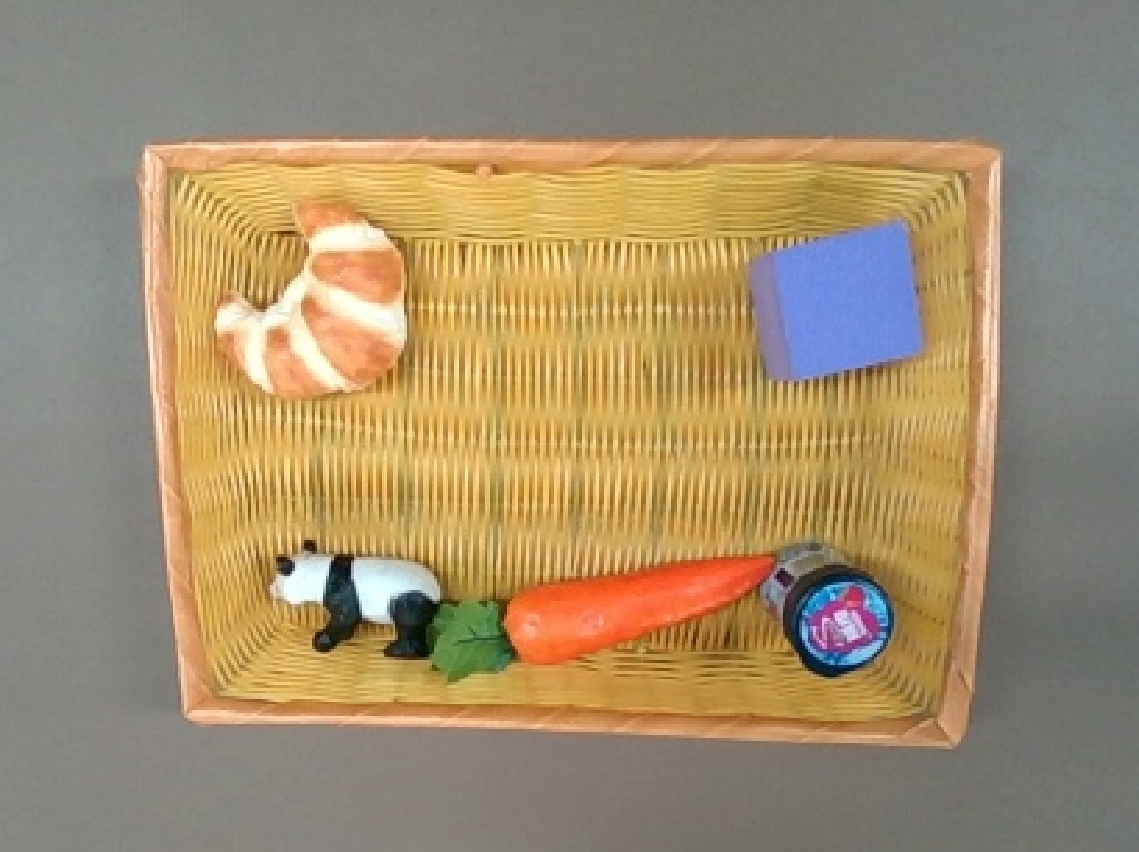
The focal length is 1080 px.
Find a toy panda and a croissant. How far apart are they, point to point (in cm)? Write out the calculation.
Toy panda: at (385, 591), depth ≈ 56.3 cm
Croissant: at (335, 332), depth ≈ 52.2 cm
Offset across the image ≈ 12.7 cm
Depth offset = 56.3 - 52.2 = 4.1 cm
Total distance = √(offset across the image² + depth offset²) = √(12.7² + 4.1²) = 13.3 cm
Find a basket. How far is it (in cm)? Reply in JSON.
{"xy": [577, 419], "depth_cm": 57.1}
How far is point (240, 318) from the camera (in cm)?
54.1
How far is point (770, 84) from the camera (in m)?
0.536
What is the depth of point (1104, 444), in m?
0.556
